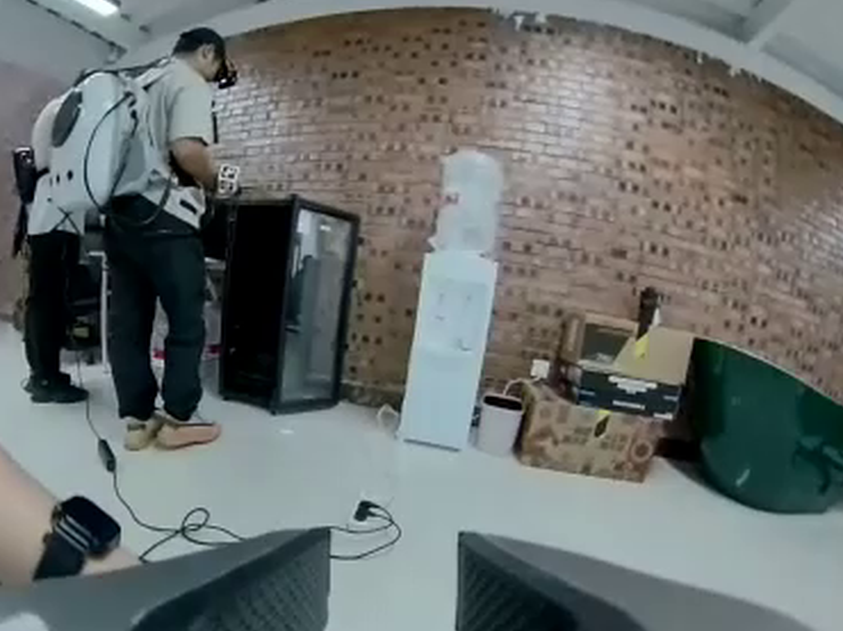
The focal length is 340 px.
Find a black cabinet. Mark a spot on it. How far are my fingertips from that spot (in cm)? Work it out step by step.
Where the fingertips would meet: pixel (374, 528), depth: about 10.7 cm
Black cabinet: pixel (288, 331), depth: about 168.0 cm
Forward = object depth - fingertip depth = 168.0 - 10.7 = 157.3 cm
Right of the fingertips: about -53.1 cm
Down from the fingertips: about -23.1 cm
Distance = sqrt(forward^2 + right^2 + down^2) = sqrt(157.3^2 + (-53.1)^2 + (-23.1)^2) = 167.6 cm
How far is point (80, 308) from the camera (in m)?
1.95
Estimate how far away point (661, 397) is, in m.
1.30
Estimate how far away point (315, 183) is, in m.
1.90
